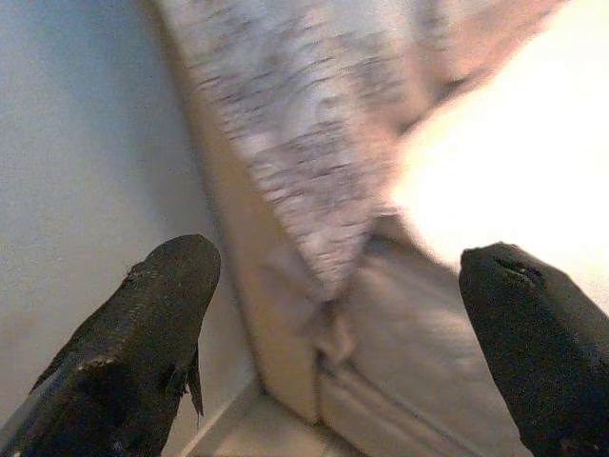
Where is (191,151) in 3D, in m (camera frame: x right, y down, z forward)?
(-0.125, -0.087, 0.424)

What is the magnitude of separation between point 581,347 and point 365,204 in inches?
11.50

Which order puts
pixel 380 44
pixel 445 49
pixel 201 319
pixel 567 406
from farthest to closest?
pixel 445 49 > pixel 380 44 > pixel 201 319 > pixel 567 406

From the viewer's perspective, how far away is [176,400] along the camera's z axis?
75mm

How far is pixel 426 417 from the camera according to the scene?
1.921 feet

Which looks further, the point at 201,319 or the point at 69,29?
the point at 69,29

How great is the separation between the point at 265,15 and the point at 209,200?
25.9 cm

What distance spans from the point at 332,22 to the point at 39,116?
0.769 ft

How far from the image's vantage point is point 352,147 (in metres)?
0.32

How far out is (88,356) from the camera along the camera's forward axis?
0.193ft

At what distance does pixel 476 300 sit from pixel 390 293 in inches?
15.46

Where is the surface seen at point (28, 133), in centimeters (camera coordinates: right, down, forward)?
(-21.6, -7.7, 30.4)

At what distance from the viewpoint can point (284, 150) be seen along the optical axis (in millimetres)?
312

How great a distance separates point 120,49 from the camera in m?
0.32

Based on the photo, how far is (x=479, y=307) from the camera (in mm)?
90

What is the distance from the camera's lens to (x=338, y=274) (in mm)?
404

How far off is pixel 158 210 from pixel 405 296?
0.30m

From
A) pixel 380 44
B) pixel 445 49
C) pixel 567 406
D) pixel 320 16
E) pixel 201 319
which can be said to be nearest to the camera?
pixel 567 406

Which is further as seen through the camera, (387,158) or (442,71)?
(442,71)

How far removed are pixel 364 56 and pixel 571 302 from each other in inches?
11.02

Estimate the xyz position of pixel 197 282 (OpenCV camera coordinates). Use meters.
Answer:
(-0.024, 0.011, 0.086)

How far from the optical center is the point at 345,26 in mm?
283

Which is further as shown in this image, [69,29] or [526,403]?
[69,29]
